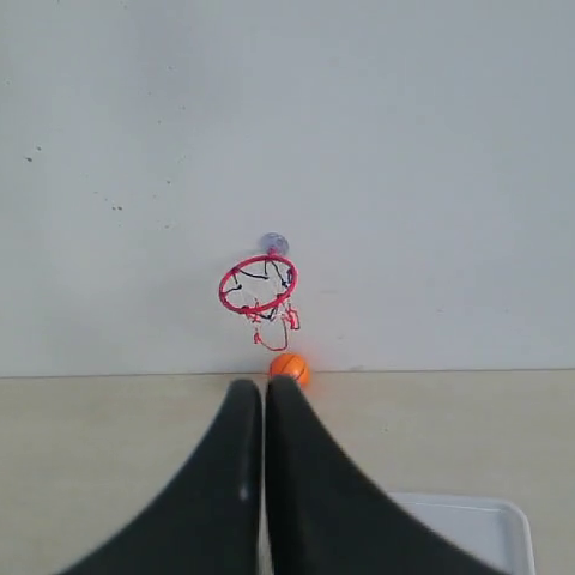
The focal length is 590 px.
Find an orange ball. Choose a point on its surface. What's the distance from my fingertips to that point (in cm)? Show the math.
Where the fingertips would meet: pixel (257, 420), depth ≈ 12.0 cm
Orange ball: pixel (289, 368), depth ≈ 86.2 cm
Forward = object depth − fingertip depth = 86.2 − 12.0 = 74.2 cm
Right of the fingertips ≈ 4.2 cm
Down from the fingertips ≈ 12.2 cm
Total distance = √(forward² + right² + down²) = √(74.2² + 4.2² + 12.2²) = 75.3 cm
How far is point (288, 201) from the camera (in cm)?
74.7
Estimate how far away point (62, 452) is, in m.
0.915
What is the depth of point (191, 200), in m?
0.787
